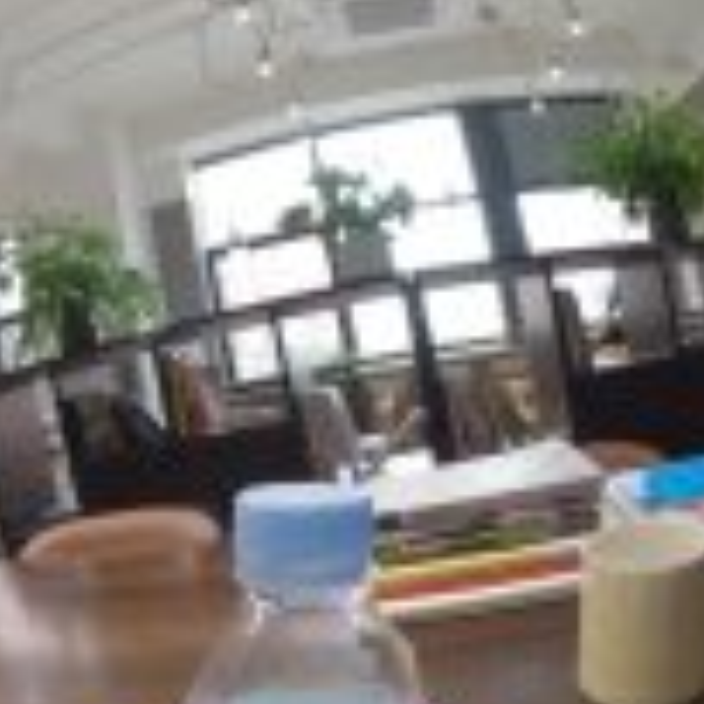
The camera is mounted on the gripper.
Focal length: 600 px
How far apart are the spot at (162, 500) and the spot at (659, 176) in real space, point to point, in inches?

Around 72.1 inches.

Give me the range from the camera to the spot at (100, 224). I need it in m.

Around 5.768 metres.

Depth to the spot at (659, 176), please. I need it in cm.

Around 165.5 centimetres.

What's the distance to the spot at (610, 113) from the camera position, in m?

Around 5.941 metres.

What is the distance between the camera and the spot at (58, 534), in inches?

Around 37.0 inches.

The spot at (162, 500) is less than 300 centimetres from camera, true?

Yes.

